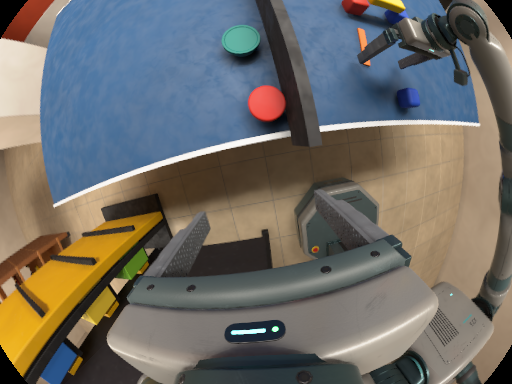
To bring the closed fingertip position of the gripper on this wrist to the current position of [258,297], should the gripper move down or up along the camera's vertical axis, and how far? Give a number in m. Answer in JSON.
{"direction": "down", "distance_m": 0.017}

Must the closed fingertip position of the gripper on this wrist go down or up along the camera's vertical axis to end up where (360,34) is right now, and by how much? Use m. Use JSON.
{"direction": "up", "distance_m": 0.423}

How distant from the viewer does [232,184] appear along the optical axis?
3.920ft

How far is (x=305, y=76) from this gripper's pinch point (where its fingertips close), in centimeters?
20.0

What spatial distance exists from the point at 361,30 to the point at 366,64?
0.111 m

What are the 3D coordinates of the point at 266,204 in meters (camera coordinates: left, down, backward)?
(-0.072, 0.086, -1.232)

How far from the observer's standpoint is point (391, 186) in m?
1.189

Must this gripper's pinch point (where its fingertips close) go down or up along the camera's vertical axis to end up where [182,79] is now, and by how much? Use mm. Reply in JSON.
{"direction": "up", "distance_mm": 276}

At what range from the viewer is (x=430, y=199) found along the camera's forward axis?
121.9cm

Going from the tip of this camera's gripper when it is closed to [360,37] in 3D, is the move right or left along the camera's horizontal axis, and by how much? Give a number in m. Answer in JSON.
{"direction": "right", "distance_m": 0.259}

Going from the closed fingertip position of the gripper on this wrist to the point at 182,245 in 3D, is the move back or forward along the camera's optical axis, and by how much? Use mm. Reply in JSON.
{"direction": "back", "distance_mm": 72}

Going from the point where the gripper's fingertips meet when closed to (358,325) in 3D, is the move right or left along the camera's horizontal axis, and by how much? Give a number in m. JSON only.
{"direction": "right", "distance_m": 0.024}

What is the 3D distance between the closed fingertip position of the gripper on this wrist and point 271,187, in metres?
0.998

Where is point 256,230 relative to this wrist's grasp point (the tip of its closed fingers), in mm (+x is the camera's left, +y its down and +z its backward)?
(2, 258, -1079)

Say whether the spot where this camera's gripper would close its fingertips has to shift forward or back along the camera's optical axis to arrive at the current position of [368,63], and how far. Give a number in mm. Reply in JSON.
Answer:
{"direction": "forward", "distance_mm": 92}

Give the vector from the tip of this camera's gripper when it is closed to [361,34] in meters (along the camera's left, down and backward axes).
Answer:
(-0.264, -0.424, -0.068)

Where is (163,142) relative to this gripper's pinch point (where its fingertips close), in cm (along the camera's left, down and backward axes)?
(21.9, -13.6, -16.0)

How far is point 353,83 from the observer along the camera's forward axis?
0.325 meters
